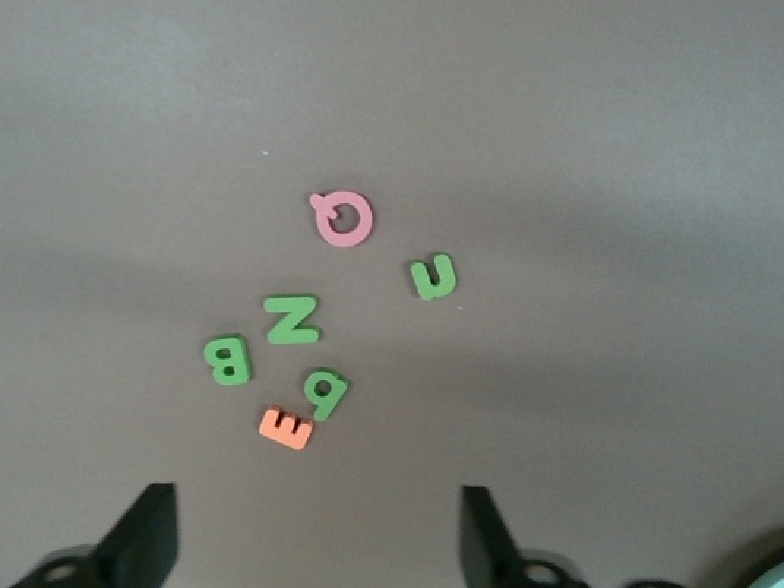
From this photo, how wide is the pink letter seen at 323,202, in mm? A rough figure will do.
Approximately 32mm.
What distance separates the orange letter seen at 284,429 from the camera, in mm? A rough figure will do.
Approximately 371mm.
